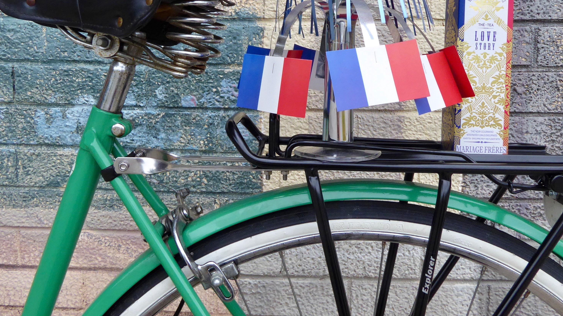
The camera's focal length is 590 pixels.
Camera-to-saddle spring at pixel (x=179, y=33) range? Roughly is fine. Answer in a sentence.
The saddle spring at pixel (x=179, y=33) has a depth from the camera of 57 cm.
I'm curious how long the metal clamp at pixel (x=207, y=268) is. Roughly is fine. Answer in a sentence.
The estimate for the length of the metal clamp at pixel (x=207, y=268) is 11 cm.
Along whichever side is longest, how long is the saddle spring at pixel (x=179, y=33)? Roughly is fine. Answer in a sentence.
Tip to tip, the saddle spring at pixel (x=179, y=33) measures about 15 cm.
